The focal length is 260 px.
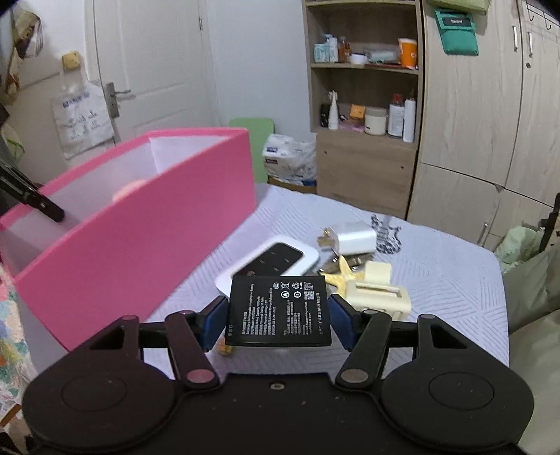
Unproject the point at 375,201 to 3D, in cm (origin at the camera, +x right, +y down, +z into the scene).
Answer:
(44.7, -19.0, 113.7)

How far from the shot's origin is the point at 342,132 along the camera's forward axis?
106.4cm

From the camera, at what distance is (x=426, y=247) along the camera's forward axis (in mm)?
277

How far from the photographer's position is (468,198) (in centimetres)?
84.3

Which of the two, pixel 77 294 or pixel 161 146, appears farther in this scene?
pixel 161 146

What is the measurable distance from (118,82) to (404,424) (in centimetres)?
157.1

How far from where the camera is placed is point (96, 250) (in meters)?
0.16

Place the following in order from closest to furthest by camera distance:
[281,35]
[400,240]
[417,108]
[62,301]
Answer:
1. [62,301]
2. [400,240]
3. [417,108]
4. [281,35]

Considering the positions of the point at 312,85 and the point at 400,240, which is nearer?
the point at 400,240

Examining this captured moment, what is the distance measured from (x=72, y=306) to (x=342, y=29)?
4.690 ft

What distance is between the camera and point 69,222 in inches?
11.03

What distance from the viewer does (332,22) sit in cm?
93.0

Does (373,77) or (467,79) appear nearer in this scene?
(467,79)

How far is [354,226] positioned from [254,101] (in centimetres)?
157.3

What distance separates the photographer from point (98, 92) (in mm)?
925

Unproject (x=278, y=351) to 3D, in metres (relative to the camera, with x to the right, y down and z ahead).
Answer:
(0.001, 0.084, 0.190)

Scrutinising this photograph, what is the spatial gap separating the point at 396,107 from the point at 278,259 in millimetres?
1005

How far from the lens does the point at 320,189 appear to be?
1276 mm

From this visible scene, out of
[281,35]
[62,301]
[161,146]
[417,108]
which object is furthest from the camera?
[281,35]

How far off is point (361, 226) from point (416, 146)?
88.3 cm

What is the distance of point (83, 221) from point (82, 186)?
0.168ft

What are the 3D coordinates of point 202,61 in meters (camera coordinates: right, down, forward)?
(-0.507, -1.227, 1.406)

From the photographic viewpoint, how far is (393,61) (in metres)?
0.82
